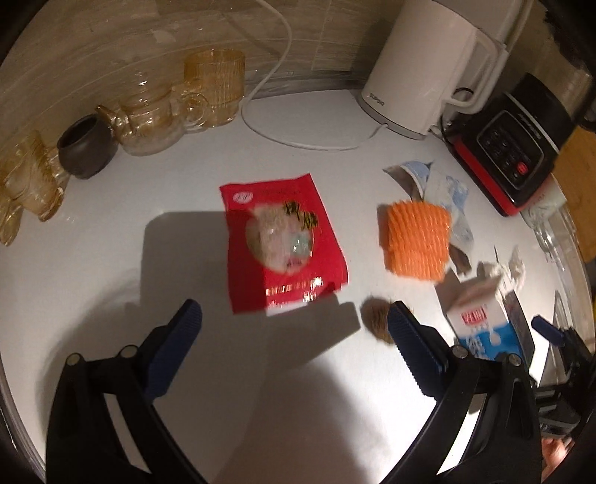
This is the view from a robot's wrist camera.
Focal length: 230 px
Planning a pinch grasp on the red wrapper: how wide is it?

8.8 centimeters

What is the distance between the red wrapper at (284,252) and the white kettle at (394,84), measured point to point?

31.7 centimeters

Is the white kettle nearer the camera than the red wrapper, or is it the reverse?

the red wrapper

